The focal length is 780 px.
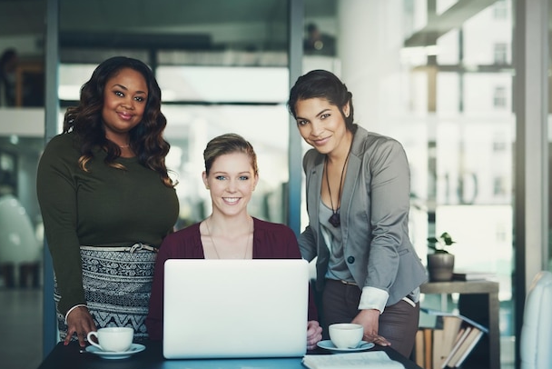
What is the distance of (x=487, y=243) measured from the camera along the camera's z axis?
4.63 metres

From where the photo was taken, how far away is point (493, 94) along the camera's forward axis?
4.67 m

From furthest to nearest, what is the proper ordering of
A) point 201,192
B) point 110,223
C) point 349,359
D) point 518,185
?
point 201,192 → point 518,185 → point 110,223 → point 349,359

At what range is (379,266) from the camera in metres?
2.78

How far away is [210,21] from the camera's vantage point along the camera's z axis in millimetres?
8457

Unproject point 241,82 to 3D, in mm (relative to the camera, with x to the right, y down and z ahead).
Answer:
(-375, -1096, 8409)

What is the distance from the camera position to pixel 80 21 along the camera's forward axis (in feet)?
27.7

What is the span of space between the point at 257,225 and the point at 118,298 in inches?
24.1

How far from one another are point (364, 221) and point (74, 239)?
108cm

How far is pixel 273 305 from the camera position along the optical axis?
7.23ft

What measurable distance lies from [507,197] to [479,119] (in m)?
0.49

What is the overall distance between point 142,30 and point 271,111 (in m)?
1.93

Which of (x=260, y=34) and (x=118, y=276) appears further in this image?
(x=260, y=34)

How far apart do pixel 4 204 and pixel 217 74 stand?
262 cm

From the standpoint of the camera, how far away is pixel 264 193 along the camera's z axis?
277 inches

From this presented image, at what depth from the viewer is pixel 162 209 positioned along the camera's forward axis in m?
3.08

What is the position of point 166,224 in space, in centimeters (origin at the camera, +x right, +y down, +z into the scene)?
(-43, 16, 311)

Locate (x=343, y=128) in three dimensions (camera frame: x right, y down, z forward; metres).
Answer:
(0.26, -0.21, 2.99)

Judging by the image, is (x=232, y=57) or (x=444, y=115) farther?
(x=232, y=57)

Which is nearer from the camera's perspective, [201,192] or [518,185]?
[518,185]

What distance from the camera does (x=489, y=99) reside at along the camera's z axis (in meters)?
4.67

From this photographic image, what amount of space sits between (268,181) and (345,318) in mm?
3942

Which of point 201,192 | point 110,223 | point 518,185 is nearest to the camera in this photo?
point 110,223
